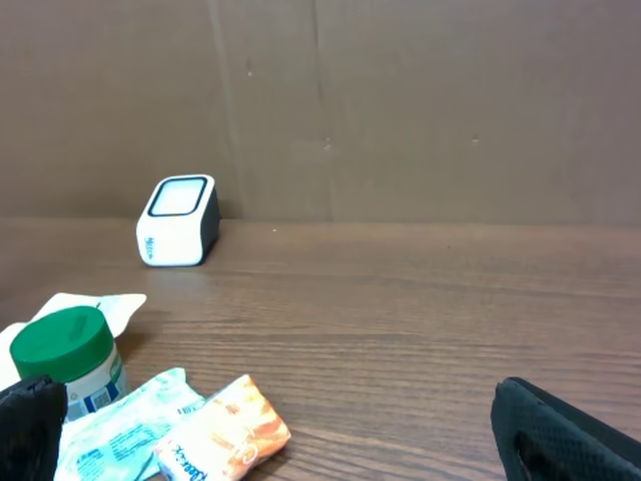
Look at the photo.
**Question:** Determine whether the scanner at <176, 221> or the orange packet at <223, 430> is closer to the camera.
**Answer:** orange packet

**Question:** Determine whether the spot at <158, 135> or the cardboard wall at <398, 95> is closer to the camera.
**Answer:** cardboard wall at <398, 95>

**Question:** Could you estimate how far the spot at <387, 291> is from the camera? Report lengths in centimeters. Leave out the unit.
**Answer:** 47.1

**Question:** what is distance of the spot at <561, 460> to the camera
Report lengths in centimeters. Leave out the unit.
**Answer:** 7.8

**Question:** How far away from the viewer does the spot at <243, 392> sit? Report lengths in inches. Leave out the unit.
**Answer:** 11.5

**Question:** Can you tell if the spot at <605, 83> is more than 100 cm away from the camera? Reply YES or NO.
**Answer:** NO

